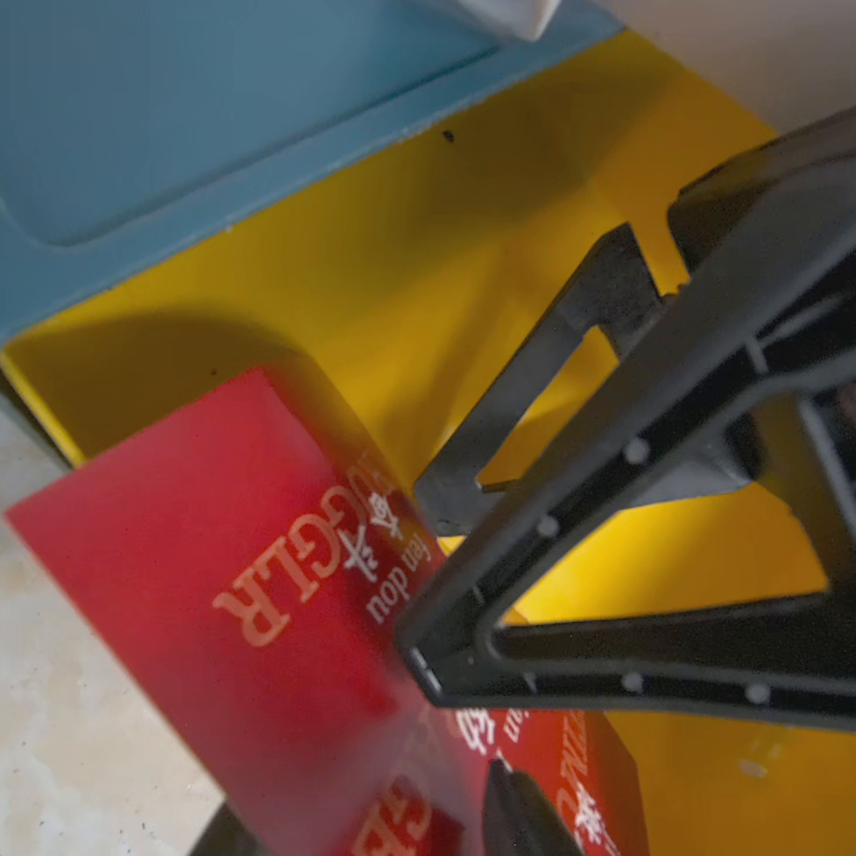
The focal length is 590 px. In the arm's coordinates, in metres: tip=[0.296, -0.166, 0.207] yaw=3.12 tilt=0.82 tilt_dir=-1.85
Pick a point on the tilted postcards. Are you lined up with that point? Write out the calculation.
Tilted postcards: at (199, 551)
Going straight down, the gripper lands at: (255, 703)
Offset right in the image ≈ -0.029 m
Offset up in the image ≈ 0.031 m
Image right, in the arm's axes = (cos(yaw), sin(yaw)) = (cos(3.12), sin(3.12)) = (-1.000, 0.022)
Image up, in the arm's axes = (-sin(yaw), cos(yaw)) = (-0.022, -1.000)
Move = offset right * image right + offset up * image up = -0.029 * (-1.000, 0.022) + 0.031 * (-0.022, -1.000) = (0.028, -0.032) m
New position = tip + move = (0.296, -0.166) + (0.028, -0.032) = (0.324, -0.198) m
Length of the move = sqrt(0.028^2 + (-0.032)^2) = 0.043 m
Lined up (within 0.02 m)? 0.043 >= 0.02, so no
